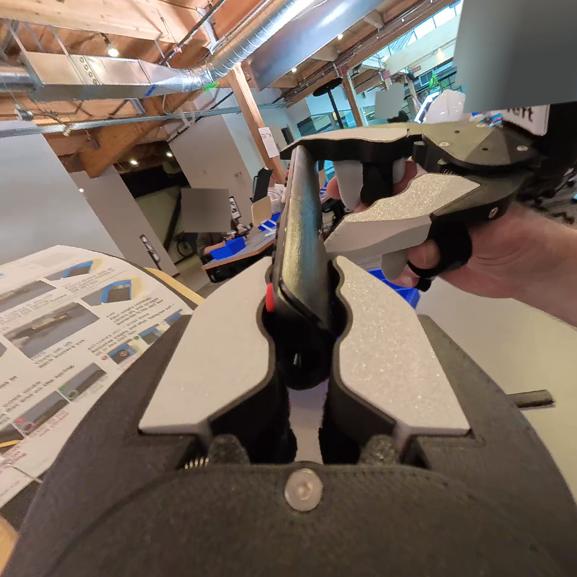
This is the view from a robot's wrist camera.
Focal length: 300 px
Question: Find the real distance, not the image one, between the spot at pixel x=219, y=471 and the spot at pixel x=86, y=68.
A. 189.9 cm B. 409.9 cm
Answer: B. 409.9 cm

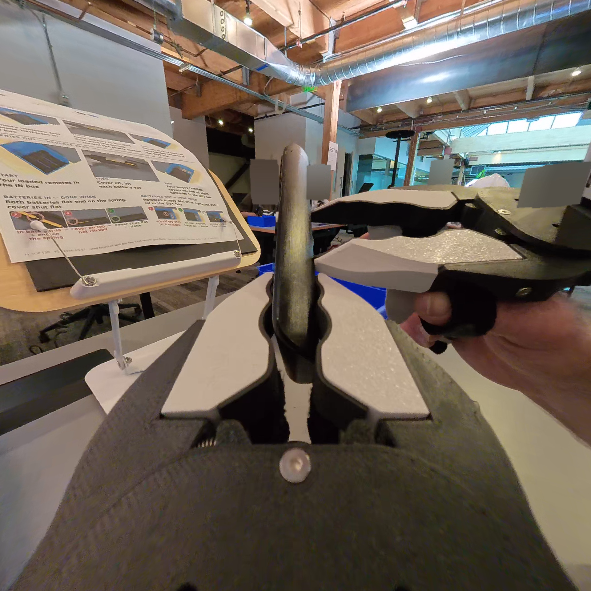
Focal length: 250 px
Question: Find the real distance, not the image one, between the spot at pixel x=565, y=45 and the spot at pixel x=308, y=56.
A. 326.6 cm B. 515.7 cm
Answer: A. 326.6 cm

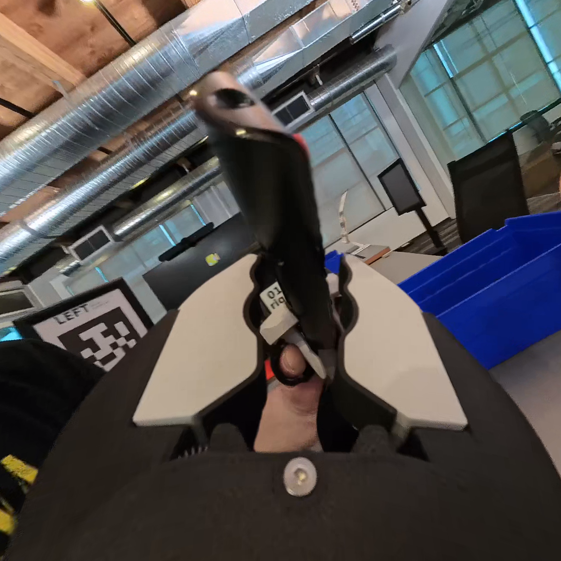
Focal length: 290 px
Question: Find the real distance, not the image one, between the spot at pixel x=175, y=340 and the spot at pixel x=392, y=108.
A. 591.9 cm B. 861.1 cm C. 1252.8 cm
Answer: A. 591.9 cm

